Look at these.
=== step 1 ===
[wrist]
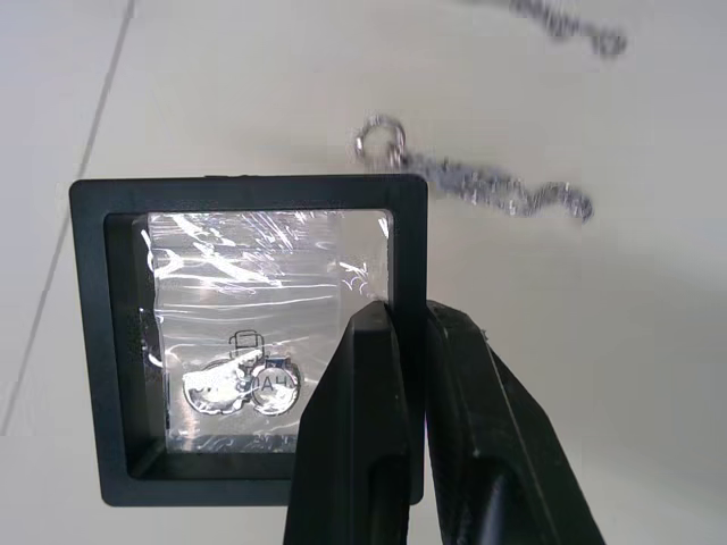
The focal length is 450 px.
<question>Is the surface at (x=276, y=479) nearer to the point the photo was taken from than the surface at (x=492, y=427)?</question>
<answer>no</answer>
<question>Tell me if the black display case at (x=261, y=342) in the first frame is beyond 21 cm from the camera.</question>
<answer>no</answer>
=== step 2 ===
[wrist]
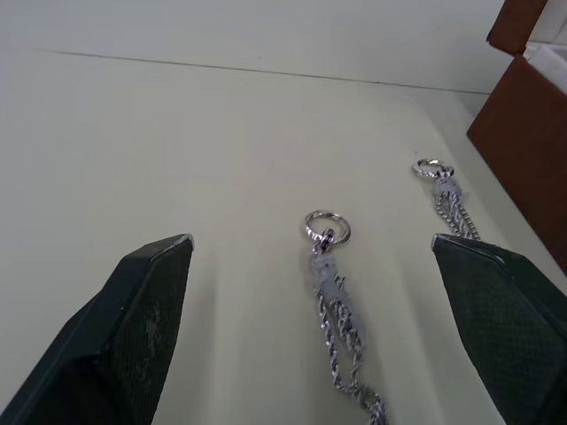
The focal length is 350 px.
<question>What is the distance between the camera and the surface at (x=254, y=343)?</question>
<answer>11.1 cm</answer>
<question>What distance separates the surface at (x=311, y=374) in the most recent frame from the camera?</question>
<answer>10.6 cm</answer>
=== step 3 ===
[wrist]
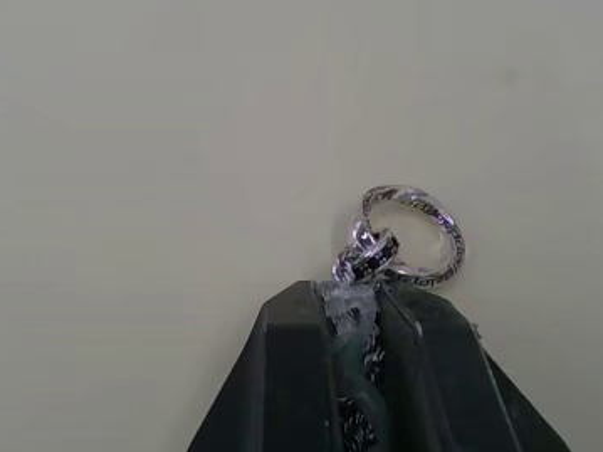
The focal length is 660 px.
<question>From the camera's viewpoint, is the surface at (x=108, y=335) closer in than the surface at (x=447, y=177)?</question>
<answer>yes</answer>
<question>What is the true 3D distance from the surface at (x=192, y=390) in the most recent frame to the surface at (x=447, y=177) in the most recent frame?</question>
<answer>5.8 cm</answer>
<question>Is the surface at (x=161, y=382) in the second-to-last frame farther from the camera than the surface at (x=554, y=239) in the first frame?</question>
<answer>no</answer>
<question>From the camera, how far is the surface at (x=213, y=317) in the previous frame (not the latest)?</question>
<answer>11.5 cm</answer>
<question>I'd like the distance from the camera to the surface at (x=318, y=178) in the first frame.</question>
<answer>8.7 cm</answer>
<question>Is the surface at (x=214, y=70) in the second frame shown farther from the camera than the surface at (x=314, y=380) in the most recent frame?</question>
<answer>yes</answer>
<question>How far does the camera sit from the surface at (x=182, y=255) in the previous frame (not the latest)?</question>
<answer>9.3 cm</answer>
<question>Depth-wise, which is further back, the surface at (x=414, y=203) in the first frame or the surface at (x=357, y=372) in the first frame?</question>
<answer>the surface at (x=414, y=203) in the first frame</answer>
